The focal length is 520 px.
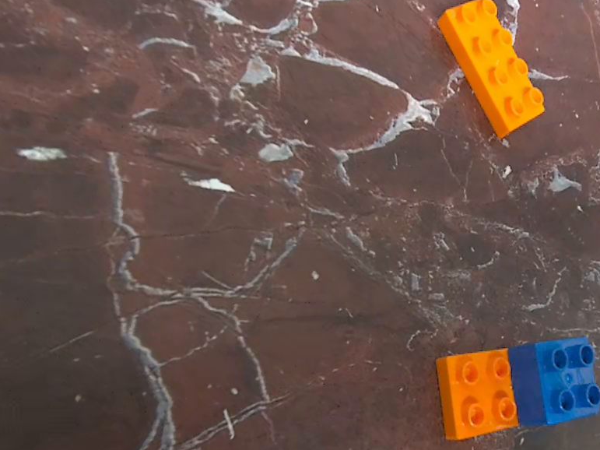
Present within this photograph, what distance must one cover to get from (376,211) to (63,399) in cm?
12.5

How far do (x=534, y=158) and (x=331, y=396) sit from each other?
0.16 m

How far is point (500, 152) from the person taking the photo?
0.845 feet

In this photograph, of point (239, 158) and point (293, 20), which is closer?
point (239, 158)

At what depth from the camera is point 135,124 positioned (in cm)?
20.7

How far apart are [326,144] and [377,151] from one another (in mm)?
23

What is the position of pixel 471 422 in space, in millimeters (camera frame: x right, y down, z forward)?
(68, 74, 195)

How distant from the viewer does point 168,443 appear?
179 millimetres

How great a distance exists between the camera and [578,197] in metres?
0.27

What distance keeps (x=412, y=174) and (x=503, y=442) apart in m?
0.12

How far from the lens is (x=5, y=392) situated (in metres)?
0.17

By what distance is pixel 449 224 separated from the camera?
235 mm

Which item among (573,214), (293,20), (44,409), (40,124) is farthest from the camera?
(573,214)

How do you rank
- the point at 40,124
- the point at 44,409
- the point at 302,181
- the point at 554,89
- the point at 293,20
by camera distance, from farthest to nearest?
the point at 554,89
the point at 293,20
the point at 302,181
the point at 40,124
the point at 44,409

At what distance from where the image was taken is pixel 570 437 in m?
0.22

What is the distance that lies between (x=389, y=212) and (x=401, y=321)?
0.04m

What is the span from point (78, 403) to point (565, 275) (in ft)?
0.71

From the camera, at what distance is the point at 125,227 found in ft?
0.64

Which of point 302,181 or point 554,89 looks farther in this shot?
point 554,89

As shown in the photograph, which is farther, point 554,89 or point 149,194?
point 554,89

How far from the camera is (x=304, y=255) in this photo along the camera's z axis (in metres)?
0.21

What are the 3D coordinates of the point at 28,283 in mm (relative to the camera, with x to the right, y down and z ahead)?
(-77, 18, 183)

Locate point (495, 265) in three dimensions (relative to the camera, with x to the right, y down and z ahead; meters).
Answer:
(0.094, 0.018, 0.237)
